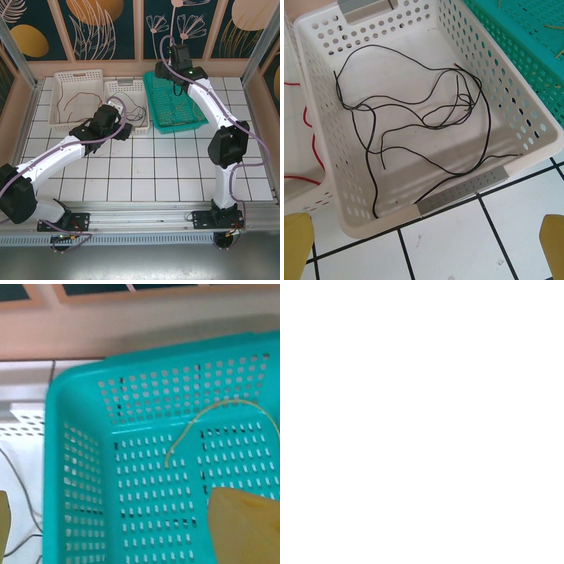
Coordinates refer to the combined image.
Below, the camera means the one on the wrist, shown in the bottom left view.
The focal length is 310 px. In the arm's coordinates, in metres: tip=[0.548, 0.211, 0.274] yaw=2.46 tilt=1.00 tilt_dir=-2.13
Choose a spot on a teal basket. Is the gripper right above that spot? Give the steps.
Teal basket: pixel (78, 466)
Where the gripper would land: (156, 550)
Gap right in the picture: about -0.064 m
Gap up in the picture: about 0.071 m
Picture right, in the arm's axes = (cos(yaw), sin(yaw)) = (cos(2.46), sin(2.46)) = (-0.777, 0.630)
Picture up, in the arm's axes = (-sin(yaw), cos(yaw)) = (-0.630, -0.777)
Move = gap right * picture right + gap up * picture up = -0.064 * (-0.777, 0.630) + 0.071 * (-0.630, -0.777) = (0.005, -0.095) m
Target = tip + move = (0.548, 0.211) + (0.005, -0.095) = (0.553, 0.116) m
Length of the move = sqrt(0.005^2 + (-0.095)^2) = 0.095 m
Lined up (within 0.02 m)? 0.095 >= 0.02, so no
